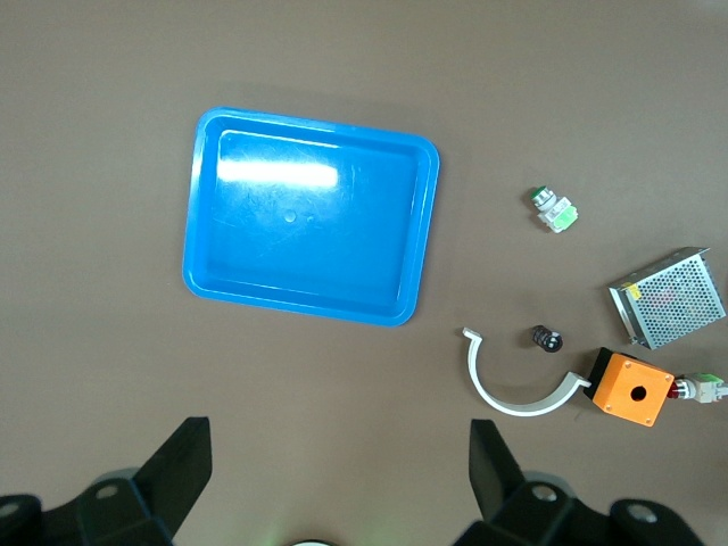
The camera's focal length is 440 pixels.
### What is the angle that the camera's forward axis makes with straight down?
7°.

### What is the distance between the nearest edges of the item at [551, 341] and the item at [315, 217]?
17.7 cm.

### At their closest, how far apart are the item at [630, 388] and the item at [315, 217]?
27.1 cm.

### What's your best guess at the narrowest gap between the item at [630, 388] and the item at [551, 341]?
6.9 cm.

